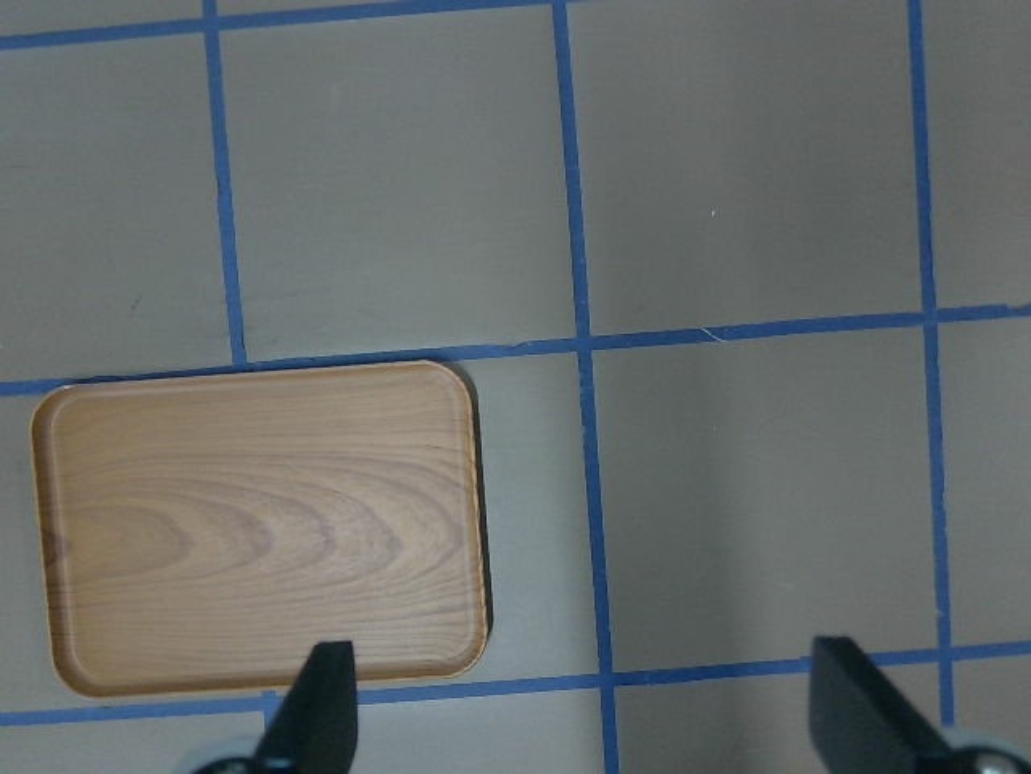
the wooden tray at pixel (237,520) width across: 0.311 metres
